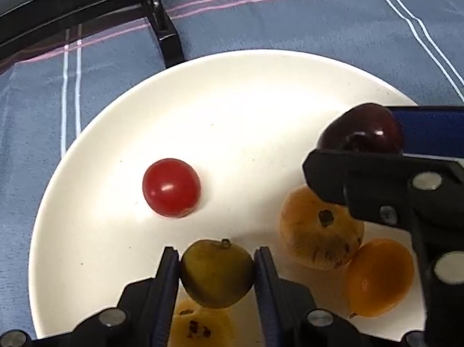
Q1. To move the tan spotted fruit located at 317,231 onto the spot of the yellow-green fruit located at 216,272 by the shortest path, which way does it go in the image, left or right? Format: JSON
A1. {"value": "left"}

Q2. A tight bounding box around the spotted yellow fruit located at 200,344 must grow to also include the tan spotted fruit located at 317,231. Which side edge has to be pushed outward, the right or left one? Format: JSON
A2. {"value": "right"}

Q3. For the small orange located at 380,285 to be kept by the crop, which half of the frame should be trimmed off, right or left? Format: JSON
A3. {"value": "left"}

